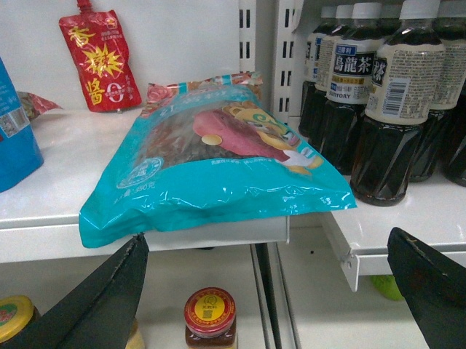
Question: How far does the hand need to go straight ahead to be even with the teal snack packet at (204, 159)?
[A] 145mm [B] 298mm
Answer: [A]

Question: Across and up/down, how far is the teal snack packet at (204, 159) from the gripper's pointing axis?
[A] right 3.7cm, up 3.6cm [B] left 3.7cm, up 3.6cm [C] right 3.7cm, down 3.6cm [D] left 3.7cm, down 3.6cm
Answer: [D]

